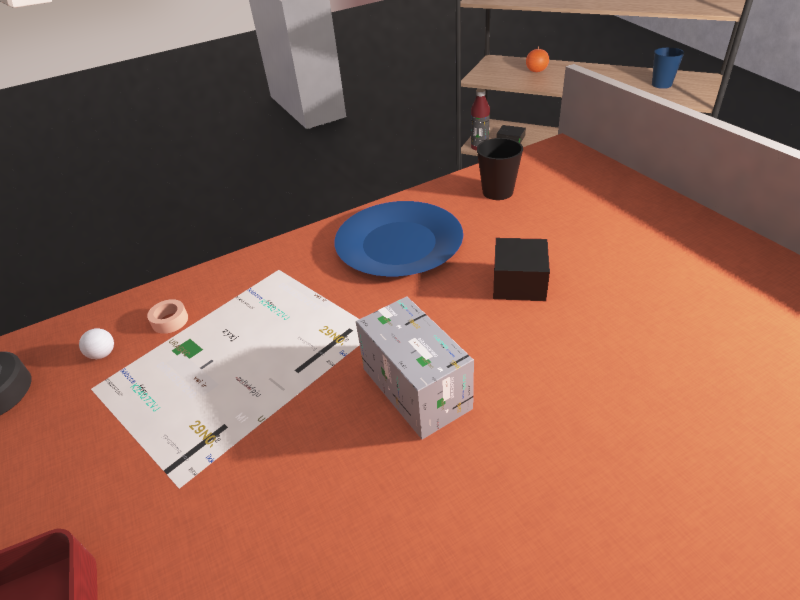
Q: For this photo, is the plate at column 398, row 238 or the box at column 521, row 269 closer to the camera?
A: the box
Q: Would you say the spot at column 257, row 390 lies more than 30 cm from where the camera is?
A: yes
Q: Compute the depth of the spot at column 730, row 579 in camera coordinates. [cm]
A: 48.5 cm
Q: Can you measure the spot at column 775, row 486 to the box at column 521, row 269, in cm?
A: 35.3 cm
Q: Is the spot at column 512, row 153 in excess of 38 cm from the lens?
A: yes
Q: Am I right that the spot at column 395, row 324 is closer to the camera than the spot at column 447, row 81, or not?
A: yes
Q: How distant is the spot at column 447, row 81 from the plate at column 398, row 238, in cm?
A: 293.4 cm
